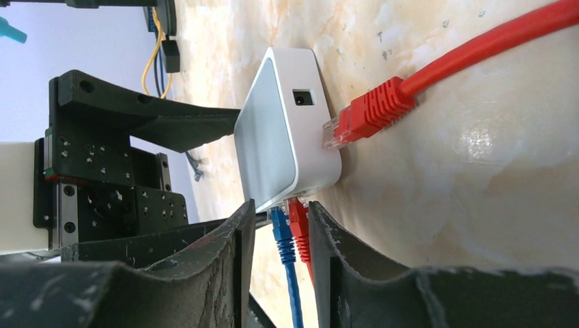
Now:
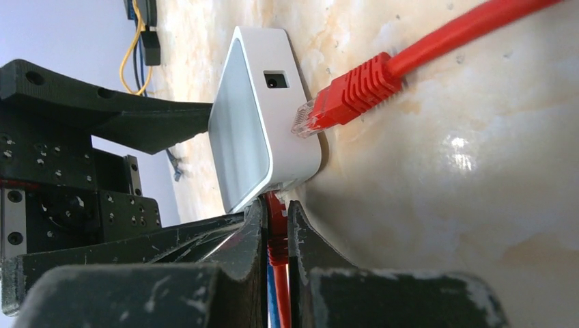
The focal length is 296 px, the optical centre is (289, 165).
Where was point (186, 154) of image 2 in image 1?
[206, 155]
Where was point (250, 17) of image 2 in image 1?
[266, 14]
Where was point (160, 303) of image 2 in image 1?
on the gripper
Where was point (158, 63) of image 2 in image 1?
[178, 70]
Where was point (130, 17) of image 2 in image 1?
[150, 29]
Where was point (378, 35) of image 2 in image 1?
[379, 14]
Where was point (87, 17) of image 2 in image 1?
[110, 31]
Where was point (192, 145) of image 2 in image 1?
[212, 144]
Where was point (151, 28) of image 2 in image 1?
[170, 37]
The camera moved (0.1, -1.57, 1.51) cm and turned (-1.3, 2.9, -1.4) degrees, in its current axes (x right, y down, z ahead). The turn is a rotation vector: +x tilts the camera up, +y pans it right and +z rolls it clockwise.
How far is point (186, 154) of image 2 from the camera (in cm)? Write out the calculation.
Match in image 1: (206, 155)
Lens distortion: small
Without the rotation = (206, 155) rotated by (1.3, -2.9, 1.4) degrees = (190, 146)
Parallax in y = 146 - 154 = -8 px, too small to triangulate
Depth ≈ 46.7 cm
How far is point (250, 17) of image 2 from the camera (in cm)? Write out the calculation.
Match in image 1: (266, 14)
Lens distortion: small
Without the rotation = (266, 14) rotated by (1.3, -2.9, 1.4) degrees = (254, 4)
Parallax in y = 4 - 17 = -13 px
Pixels from centre = 4 - 165 = -161 px
Depth = (focal length * move down - pixels from centre * move ahead) / parallax = (296 * (-1.57) - (-161) * 1.51) / (-13) = (-464.72 - (-243.11)) / (-13) = -221.61 / (-13) = 17.0 cm
